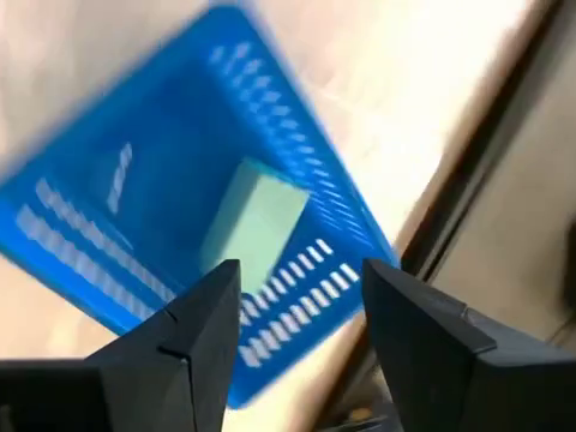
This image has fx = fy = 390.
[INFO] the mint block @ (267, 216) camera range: 0.20 metres.
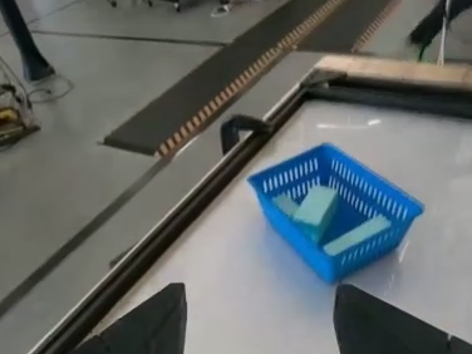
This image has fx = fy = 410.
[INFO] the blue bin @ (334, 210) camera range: 0.47 metres.
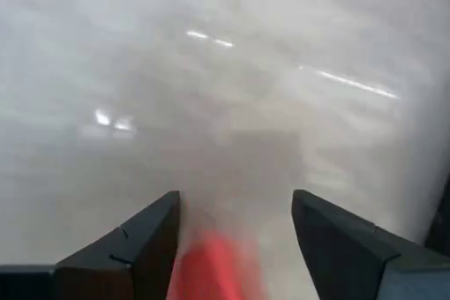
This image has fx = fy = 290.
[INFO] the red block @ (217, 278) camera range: 0.13 metres.
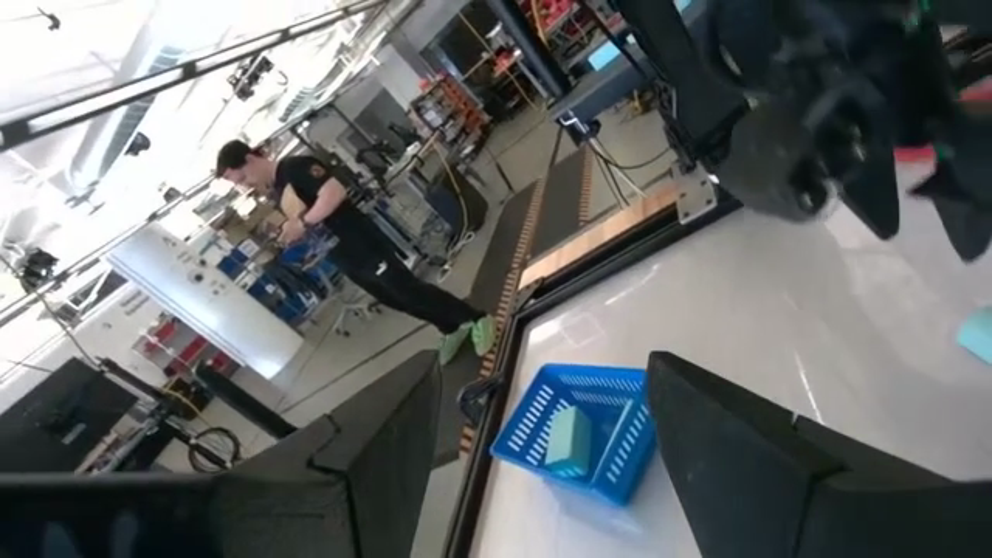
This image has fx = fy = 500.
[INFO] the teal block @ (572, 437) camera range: 0.48 metres.
